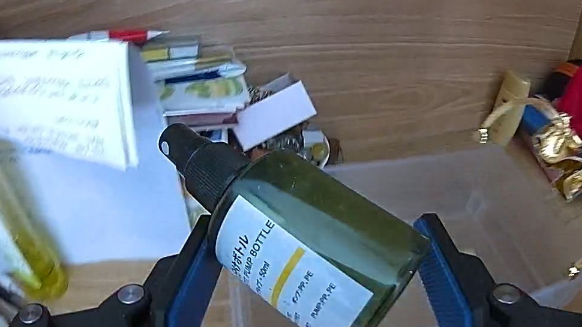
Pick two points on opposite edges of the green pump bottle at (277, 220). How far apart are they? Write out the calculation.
Real size: about 3.8 cm
Edge pixels: (239, 281), (313, 165)
Apparent size = sqrt((313 - 239)^2 + (281 - 165)^2) = 138 px
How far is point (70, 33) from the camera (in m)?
0.282
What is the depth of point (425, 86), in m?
0.436
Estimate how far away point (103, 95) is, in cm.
15.8
